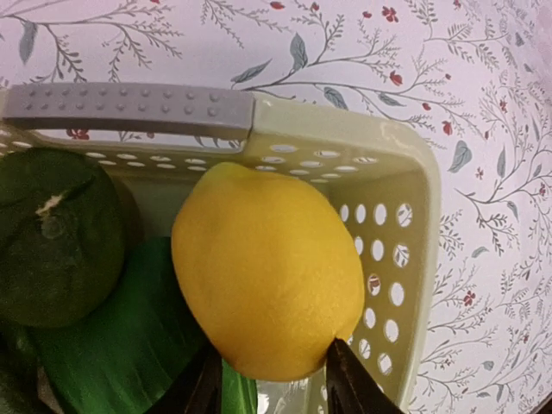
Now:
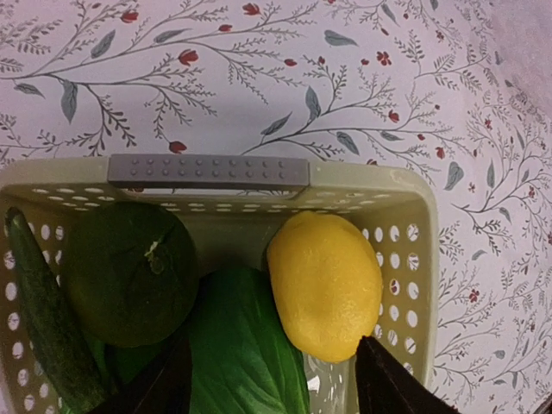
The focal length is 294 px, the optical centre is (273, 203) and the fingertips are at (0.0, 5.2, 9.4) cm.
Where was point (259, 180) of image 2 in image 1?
[178, 117]
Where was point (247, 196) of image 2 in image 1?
[183, 146]
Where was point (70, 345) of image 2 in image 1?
out of view
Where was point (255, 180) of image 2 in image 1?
[174, 117]
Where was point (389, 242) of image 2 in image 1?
[372, 225]
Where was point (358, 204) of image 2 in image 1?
[335, 171]
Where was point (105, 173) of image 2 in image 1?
[2, 109]
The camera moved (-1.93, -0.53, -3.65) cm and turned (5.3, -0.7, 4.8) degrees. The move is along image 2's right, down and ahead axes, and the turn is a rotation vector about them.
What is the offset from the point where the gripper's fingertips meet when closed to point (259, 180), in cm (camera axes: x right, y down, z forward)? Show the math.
In image 1: (178, 117)
Lens distortion: small
Corrected for the turn = (178, 117) rotated by (-5.3, 0.7, -4.8) degrees = (178, 154)
Parallax in x = 178 - 259 = -81 px
Pixels from centre = 178 - 273 = -95 px
Depth = (focal length * move right - pixels from centre * move ahead) / parallax = (294 * (-1.93) - (-95) * (-3.65)) / (-81) = (-567.42 - 346.75) / (-81) = -914.17 / (-81) = 11.3 cm
Right of the camera = (x - centre x) * depth / focal length = (259 - 273) * 11.3 / 294 = -0.5 cm
Down from the camera = (y - centre y) * depth / focal length = (180 - 203) * 11.3 / 294 = -0.9 cm
From the fingertips = (right, down, depth) - fingertips = (-0.5, -0.9, 11.3) - (0.0, 5.2, 9.4) = (-0.5, -6.1, 1.9) cm
Between the fingers? no
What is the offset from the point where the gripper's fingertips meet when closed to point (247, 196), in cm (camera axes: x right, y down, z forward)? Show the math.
In image 1: (183, 146)
Lens distortion: small
Corrected for the turn = (183, 146) rotated by (-5.3, 0.7, -4.8) degrees = (185, 181)
Parallax in x = 185 - 247 = -62 px
Pixels from centre = 185 - 273 = -88 px
Depth = (focal length * move right - pixels from centre * move ahead) / parallax = (294 * (-1.93) - (-88) * (-3.65)) / (-62) = (-567.42 - 321.2) / (-62) = -888.62 / (-62) = 14.3 cm
Right of the camera = (x - centre x) * depth / focal length = (247 - 273) * 14.3 / 294 = -1.3 cm
Down from the camera = (y - centre y) * depth / focal length = (196 - 203) * 14.3 / 294 = -0.3 cm
From the fingertips = (right, down, depth) - fingertips = (-1.3, -0.3, 14.3) - (0.0, 5.2, 9.4) = (-1.3, -5.5, 4.9) cm
Between the fingers? no
